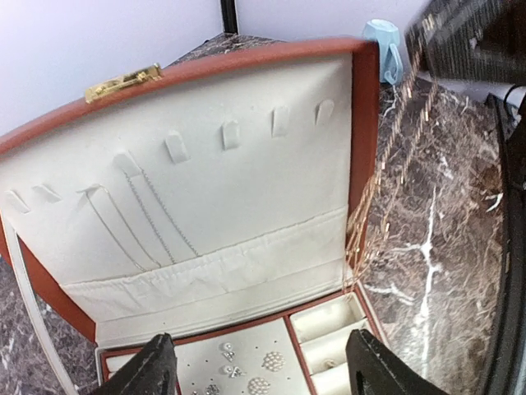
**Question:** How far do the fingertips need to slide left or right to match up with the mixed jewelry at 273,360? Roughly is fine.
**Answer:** right by 0.01 metres

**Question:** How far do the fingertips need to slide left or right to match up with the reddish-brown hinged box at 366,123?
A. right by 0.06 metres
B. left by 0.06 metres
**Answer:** A

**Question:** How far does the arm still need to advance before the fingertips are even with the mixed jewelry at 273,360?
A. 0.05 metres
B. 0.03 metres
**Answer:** A

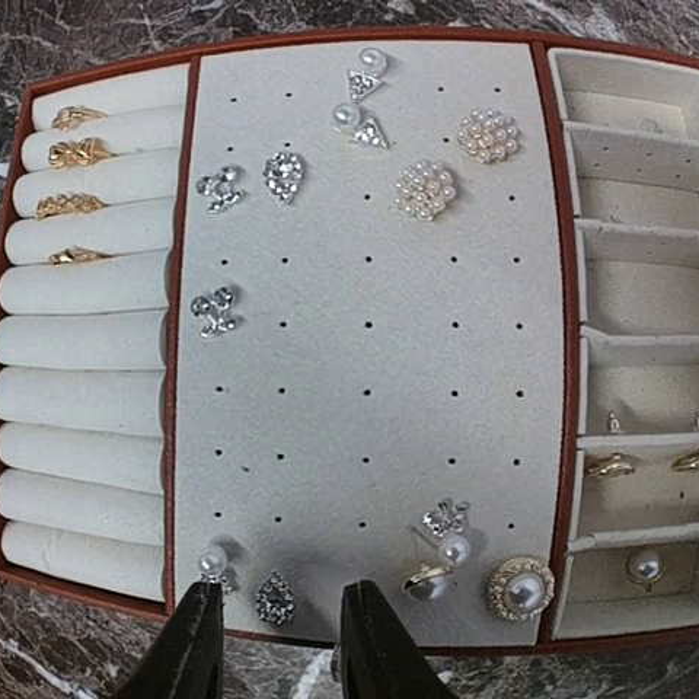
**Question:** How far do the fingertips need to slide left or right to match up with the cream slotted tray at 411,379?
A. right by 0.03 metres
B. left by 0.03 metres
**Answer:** A

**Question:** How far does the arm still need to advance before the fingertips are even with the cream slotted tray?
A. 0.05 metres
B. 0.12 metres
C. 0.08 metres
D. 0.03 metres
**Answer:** D

